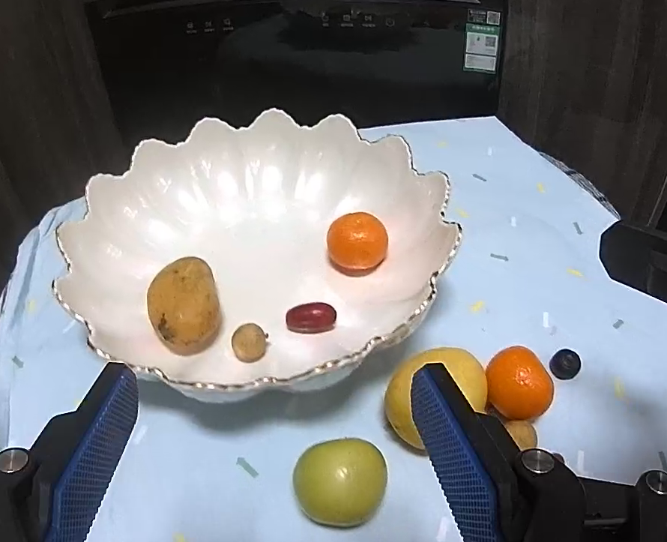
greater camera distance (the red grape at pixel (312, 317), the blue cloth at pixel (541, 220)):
the blue cloth
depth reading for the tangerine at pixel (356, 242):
32.4 centimetres
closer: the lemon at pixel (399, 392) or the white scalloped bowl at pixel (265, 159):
the lemon
